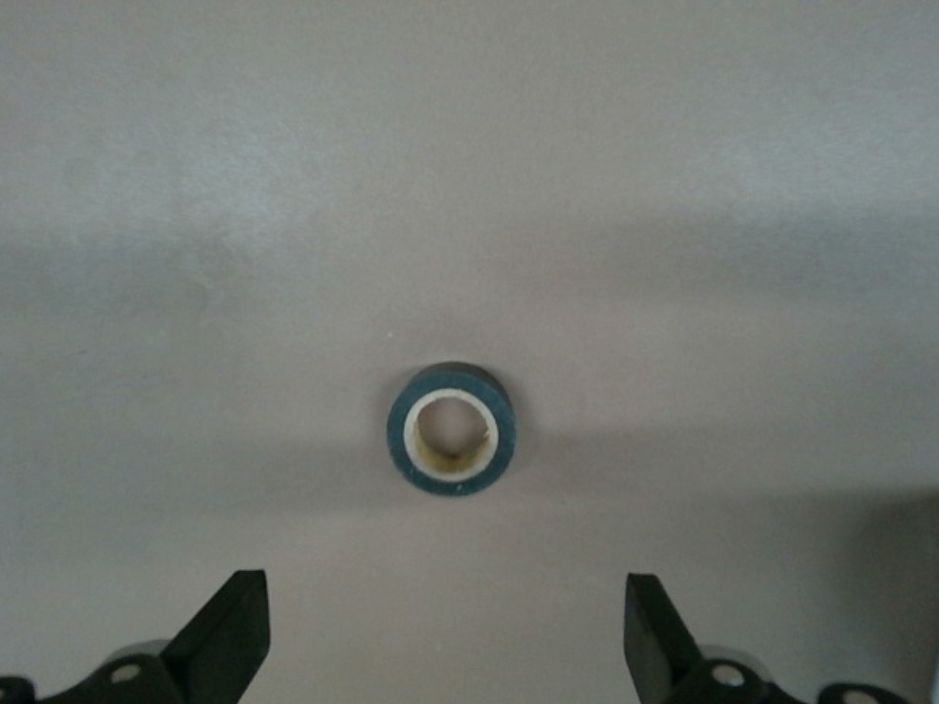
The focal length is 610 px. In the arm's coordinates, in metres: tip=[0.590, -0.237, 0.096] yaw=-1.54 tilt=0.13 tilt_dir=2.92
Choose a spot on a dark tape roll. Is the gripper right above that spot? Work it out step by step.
Dark tape roll: pixel (456, 428)
Going straight down, the gripper lands at: (466, 490)
Gap right in the picture ≈ -0.004 m
Gap up in the picture ≈ 0.021 m
Picture right, in the arm's axes = (cos(yaw), sin(yaw)) = (cos(-1.54), sin(-1.54)) = (0.031, -1.000)
Picture up, in the arm's axes = (-sin(yaw), cos(yaw)) = (1.000, 0.031)
Move = gap right × picture right + gap up × picture up = -0.004 × (0.031, -1.000) + 0.021 × (1.000, 0.031) = (0.021, 0.005) m
New position = tip + move = (0.590, -0.237) + (0.021, 0.005) = (0.611, -0.232) m
Distance to move = √(0.021² + 0.005²) = 0.022 m
Lined up (within 0.02 m)? 0.022 ≥ 0.02, so no
